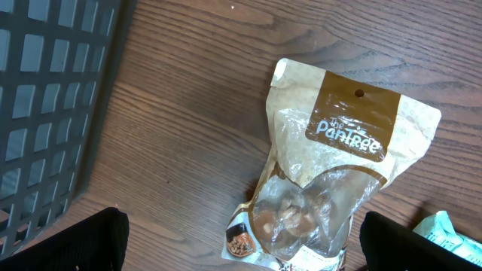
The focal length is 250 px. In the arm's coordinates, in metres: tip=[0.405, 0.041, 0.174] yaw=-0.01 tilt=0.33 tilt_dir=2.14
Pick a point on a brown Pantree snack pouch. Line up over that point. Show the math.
Brown Pantree snack pouch: pixel (352, 131)
Going straight down, the gripper lands at: (270, 142)
Error right in the image ≈ 0.072 m
Error up in the image ≈ 0.017 m
Image right, in the arm's axes = (cos(yaw), sin(yaw)) = (cos(-0.01), sin(-0.01)) = (1.000, -0.010)
Image up, in the arm's axes = (-sin(yaw), cos(yaw)) = (0.010, 1.000)
Move = error right × image right + error up × image up = 0.072 × (1.000, -0.010) + 0.017 × (0.010, 1.000) = (0.072, 0.016) m
Goal = tip + move = (0.405, 0.041) + (0.072, 0.016) = (0.477, 0.057) m
Distance to move = √(0.072² + 0.016²) = 0.074 m
Lined up before the move (within 0.02 m)? 0.074 ≥ 0.02, so no
